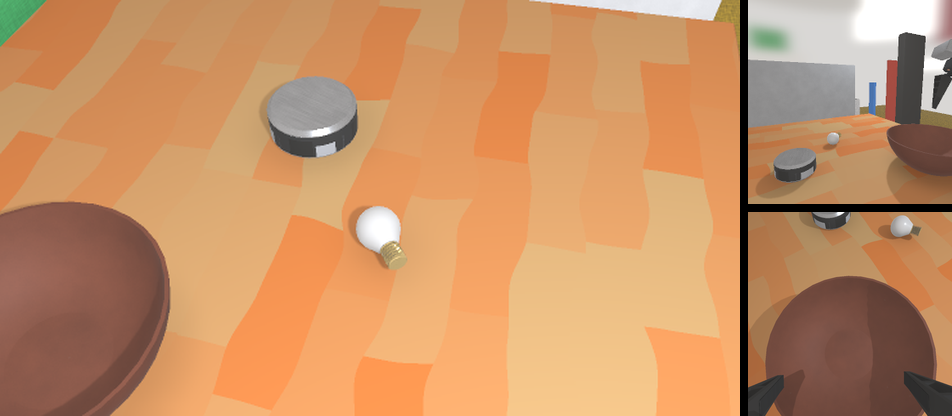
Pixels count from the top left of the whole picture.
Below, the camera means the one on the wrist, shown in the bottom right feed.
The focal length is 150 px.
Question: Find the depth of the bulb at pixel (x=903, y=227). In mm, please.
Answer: 281 mm.

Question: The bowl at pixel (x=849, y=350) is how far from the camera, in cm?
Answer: 23.4 cm.

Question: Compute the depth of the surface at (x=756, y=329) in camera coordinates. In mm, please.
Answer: 253 mm.

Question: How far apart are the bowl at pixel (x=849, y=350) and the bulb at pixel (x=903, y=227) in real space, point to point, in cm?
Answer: 24.6 cm.

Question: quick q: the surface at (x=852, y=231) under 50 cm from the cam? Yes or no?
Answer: Yes.

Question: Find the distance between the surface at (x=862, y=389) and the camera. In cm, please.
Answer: 21.2 cm.

